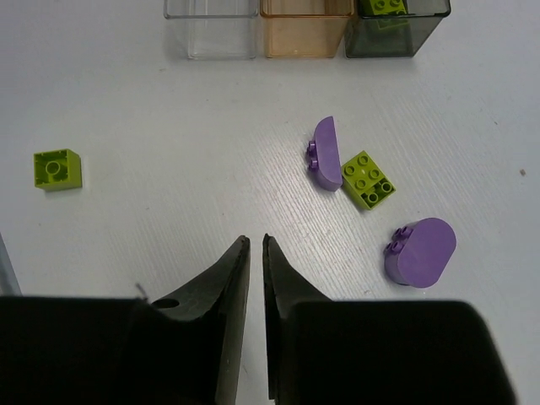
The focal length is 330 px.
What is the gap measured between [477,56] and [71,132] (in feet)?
1.39

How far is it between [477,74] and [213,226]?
313 millimetres

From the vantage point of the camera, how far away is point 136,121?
0.33 meters

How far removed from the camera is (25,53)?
339 mm

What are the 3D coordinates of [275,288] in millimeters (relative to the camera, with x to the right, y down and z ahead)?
(1, 22, 88)

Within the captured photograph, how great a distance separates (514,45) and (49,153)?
47.8cm

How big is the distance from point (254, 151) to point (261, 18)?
116 millimetres

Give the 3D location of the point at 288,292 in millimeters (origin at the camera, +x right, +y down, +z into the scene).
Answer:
(5, 22, 85)

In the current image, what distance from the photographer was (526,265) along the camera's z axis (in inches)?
12.13

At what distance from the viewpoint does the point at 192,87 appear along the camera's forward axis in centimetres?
33.5

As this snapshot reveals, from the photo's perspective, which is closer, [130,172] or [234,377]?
[234,377]

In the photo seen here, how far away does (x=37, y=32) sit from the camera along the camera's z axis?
1.127ft

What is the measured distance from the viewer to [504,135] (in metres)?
0.33

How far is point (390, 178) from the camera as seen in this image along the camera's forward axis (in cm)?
32.1

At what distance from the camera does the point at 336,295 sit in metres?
0.30

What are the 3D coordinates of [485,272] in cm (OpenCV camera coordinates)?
(20.2, 6.1, 30.7)

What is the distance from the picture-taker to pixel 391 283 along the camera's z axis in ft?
1.00

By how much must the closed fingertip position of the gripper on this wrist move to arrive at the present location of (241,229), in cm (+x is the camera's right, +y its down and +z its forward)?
(-2.0, 0.4, 16.1)

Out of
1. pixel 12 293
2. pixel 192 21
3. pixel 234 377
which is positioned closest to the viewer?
pixel 234 377

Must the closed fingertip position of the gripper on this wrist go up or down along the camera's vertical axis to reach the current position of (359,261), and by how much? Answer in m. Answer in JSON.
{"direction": "down", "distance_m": 0.033}

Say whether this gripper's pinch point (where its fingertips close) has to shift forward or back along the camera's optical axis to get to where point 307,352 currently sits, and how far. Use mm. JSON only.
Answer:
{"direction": "back", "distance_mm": 116}

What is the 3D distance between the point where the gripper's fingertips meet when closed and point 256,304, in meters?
0.17

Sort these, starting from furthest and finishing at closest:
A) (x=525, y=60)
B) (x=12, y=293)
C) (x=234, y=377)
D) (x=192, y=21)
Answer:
(x=525, y=60) → (x=12, y=293) → (x=192, y=21) → (x=234, y=377)

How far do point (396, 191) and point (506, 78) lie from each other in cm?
17.4

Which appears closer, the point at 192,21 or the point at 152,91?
the point at 192,21

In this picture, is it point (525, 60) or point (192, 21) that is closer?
point (192, 21)

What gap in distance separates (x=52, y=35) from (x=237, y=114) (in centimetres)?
21.5
